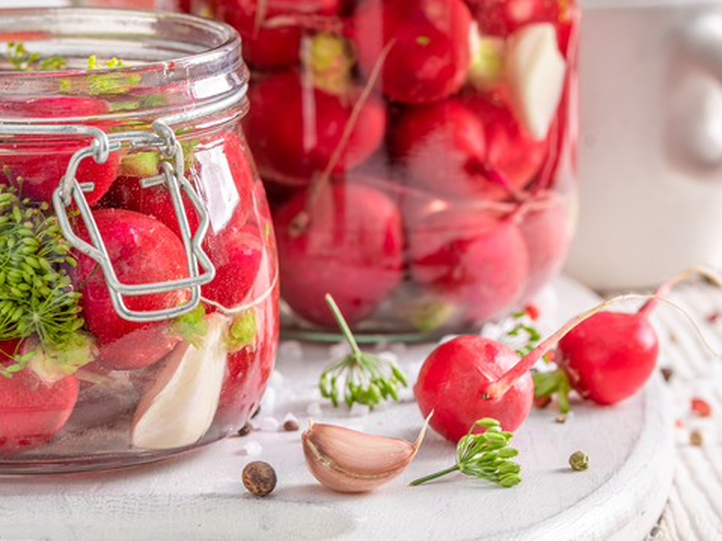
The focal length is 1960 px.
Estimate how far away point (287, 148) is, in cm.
48.8
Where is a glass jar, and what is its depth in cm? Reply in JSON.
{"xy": [30, 240], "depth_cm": 40.0}
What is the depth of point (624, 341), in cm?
46.5
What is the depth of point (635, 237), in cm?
59.3
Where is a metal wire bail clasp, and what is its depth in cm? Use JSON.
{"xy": [174, 190], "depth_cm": 40.4}
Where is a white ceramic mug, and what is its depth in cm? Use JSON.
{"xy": [668, 115], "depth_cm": 57.3}
